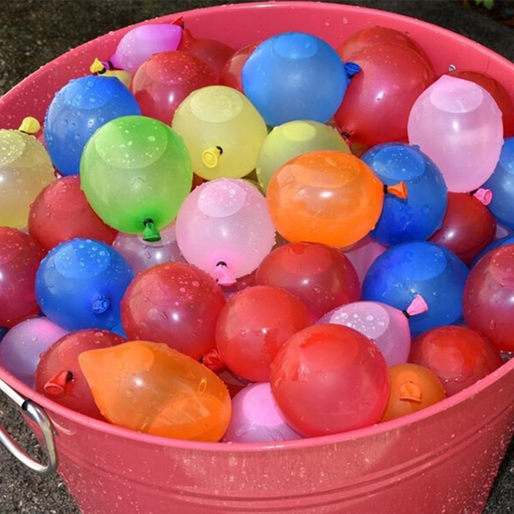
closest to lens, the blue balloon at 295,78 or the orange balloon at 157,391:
orange balloon
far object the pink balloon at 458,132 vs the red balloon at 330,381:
pink balloon
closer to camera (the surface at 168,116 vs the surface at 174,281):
surface at 174,281
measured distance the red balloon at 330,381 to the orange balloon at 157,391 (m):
0.10
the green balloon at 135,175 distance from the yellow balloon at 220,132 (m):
0.07
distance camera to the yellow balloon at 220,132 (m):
0.88
